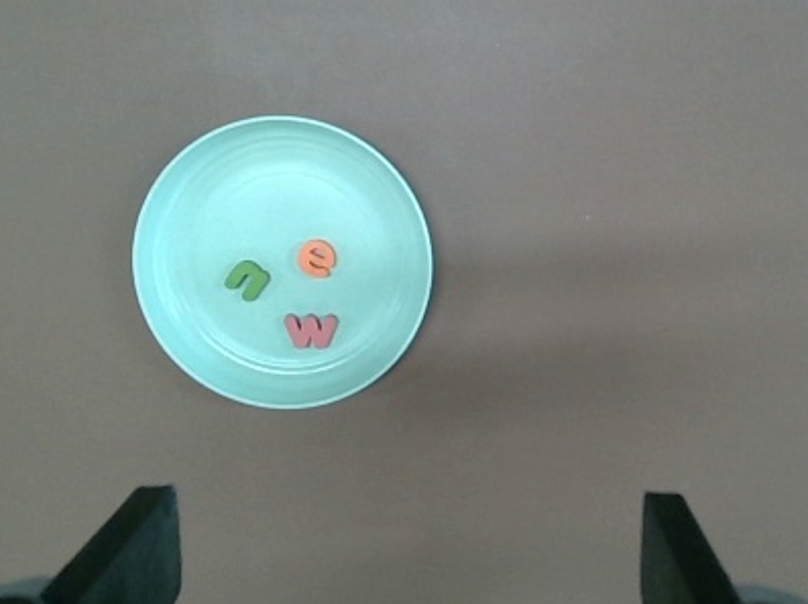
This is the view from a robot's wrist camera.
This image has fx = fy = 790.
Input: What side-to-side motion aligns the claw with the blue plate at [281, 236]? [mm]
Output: Left 114 mm
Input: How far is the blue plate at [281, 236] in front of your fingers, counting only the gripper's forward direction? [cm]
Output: 38.1 cm
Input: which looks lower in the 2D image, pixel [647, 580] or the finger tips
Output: Pixel [647, 580]
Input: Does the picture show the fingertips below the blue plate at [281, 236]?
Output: Yes
